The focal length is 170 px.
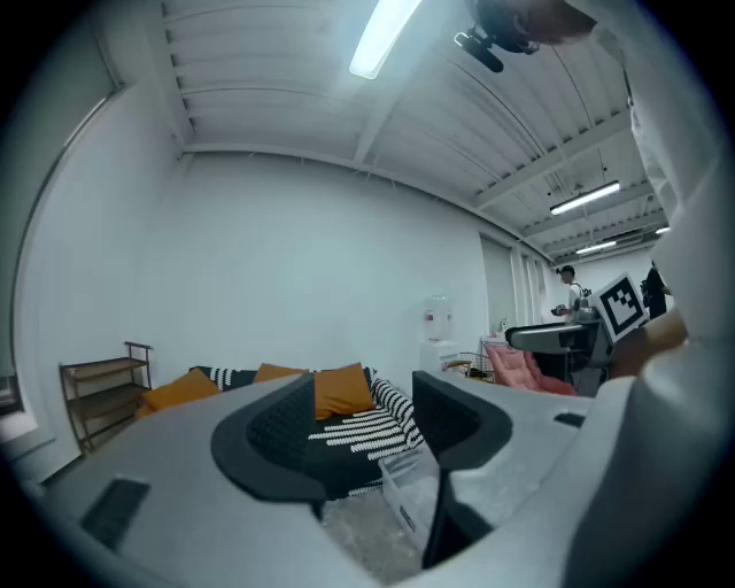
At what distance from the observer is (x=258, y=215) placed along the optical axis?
141.7cm

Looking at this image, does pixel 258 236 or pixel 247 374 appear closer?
pixel 247 374

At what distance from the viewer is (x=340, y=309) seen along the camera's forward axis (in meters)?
1.55

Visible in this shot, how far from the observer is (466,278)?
2259 mm

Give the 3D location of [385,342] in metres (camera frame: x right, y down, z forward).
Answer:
(0.195, 0.520, 1.650)

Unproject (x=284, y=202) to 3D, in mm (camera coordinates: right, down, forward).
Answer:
(-805, -867, 1528)

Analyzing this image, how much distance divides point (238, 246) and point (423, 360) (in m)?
2.14

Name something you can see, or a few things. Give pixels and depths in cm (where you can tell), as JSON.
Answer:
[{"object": "pillow", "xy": [342, 391], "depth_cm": 114.4}, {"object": "bin", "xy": [411, 482]}]

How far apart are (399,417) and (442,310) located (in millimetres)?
1132

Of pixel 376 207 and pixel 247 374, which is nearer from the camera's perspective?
pixel 247 374

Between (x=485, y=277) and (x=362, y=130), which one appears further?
(x=485, y=277)

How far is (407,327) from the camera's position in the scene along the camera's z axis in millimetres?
1768

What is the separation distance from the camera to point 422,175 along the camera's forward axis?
1.89m

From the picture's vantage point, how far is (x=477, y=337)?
213.0 centimetres

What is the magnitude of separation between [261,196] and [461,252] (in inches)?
102.86

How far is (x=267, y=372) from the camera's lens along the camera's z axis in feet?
3.67

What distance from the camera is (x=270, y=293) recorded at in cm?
135.9

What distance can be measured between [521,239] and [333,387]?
460.1 centimetres
